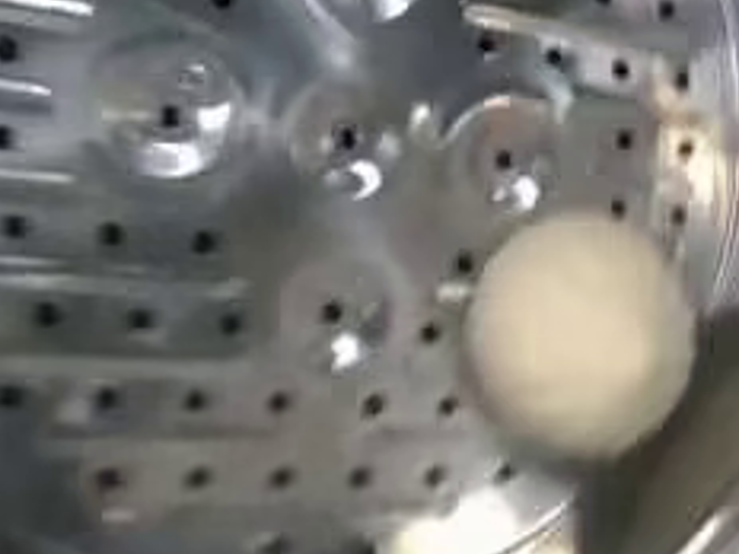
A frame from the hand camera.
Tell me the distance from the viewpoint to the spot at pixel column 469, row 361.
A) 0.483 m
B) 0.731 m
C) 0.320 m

C

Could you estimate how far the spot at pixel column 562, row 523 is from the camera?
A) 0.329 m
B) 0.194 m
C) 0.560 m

A

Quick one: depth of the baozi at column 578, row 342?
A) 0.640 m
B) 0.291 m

B

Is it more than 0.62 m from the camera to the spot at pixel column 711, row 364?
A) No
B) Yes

A

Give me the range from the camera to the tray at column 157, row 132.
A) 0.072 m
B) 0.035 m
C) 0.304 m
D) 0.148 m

C

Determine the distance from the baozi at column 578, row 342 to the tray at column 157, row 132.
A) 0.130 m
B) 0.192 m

A

